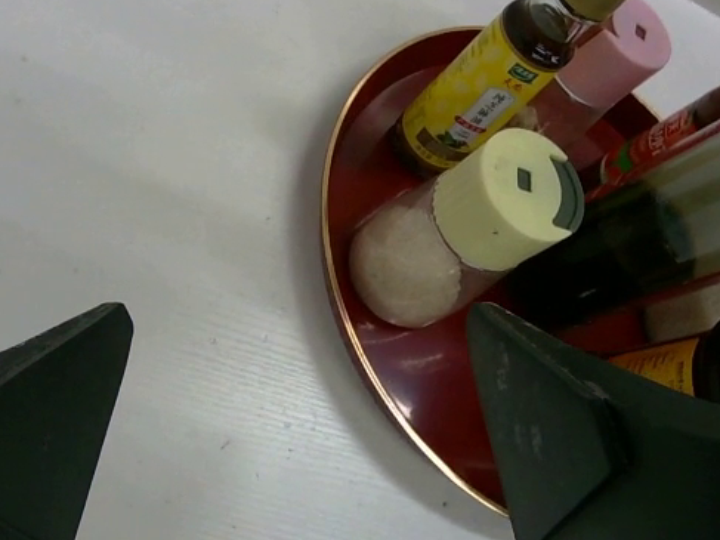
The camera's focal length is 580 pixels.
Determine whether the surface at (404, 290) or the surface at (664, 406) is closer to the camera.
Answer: surface at (664, 406)
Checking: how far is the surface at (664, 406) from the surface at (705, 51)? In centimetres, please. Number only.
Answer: 55.5
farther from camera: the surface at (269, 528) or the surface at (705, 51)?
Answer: surface at (705, 51)
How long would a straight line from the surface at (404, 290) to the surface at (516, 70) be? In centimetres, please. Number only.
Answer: 10.8
